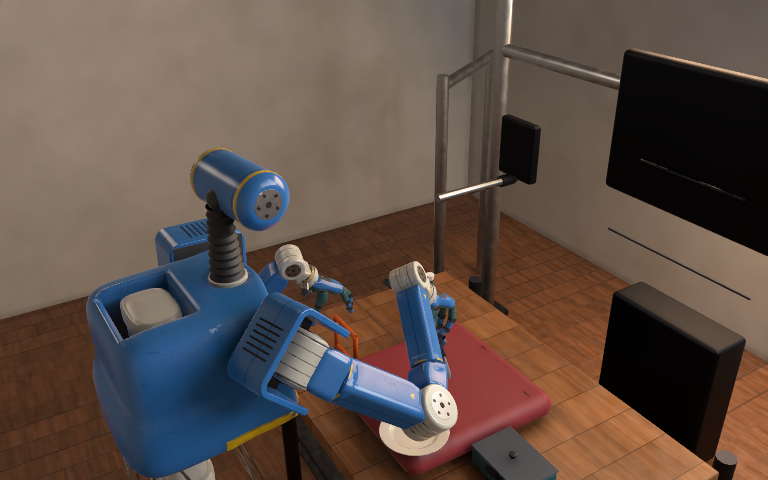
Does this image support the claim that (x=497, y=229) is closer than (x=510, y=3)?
No

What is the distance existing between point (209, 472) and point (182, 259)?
0.462 m

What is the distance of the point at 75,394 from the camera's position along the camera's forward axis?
3.264 meters

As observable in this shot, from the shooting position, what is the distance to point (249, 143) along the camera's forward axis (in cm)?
418.0

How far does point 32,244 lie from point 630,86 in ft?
10.215

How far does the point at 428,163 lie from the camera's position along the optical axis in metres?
4.948

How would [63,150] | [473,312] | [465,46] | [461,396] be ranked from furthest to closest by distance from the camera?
[465,46]
[63,150]
[473,312]
[461,396]

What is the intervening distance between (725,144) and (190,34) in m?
2.770

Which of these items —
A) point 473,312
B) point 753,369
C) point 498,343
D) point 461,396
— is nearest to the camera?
point 461,396

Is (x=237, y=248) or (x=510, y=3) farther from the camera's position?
(x=510, y=3)

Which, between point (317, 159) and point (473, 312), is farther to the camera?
point (317, 159)

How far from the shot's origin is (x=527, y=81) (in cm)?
437.1

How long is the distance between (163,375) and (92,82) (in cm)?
281.8

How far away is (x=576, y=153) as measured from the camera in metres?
4.159

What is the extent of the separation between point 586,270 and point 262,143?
2098 millimetres

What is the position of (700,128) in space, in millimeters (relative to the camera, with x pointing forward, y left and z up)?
(2160, -979, 345)

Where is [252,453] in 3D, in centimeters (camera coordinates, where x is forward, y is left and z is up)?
(291.2, 54.9, -89.1)

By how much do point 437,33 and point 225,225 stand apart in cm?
354.6

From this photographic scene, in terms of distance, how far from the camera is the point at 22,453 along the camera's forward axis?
293.4cm

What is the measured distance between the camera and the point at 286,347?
1.207 m

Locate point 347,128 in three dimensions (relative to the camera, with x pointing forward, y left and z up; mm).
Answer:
(4490, 235, 717)

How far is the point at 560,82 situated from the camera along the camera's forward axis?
4.126 meters

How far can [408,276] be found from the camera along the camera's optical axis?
158.8cm
